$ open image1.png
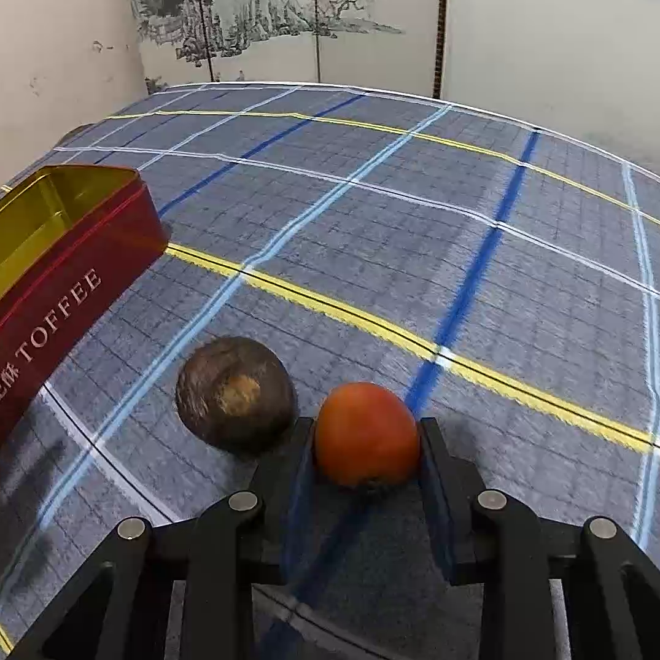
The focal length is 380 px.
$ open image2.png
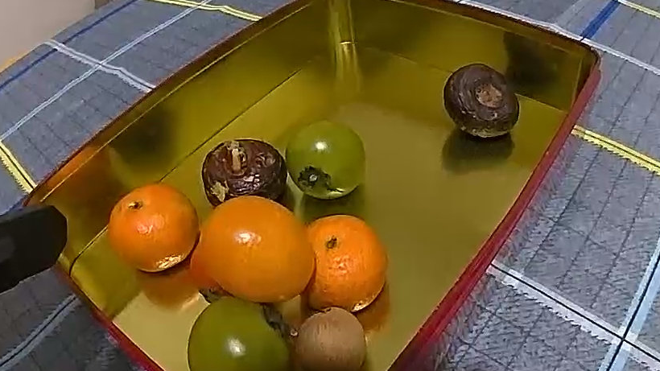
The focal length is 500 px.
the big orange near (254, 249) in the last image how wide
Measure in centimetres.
4.0 centimeters.
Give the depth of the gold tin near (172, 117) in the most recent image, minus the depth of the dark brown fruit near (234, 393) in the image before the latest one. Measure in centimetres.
13.0 centimeters.
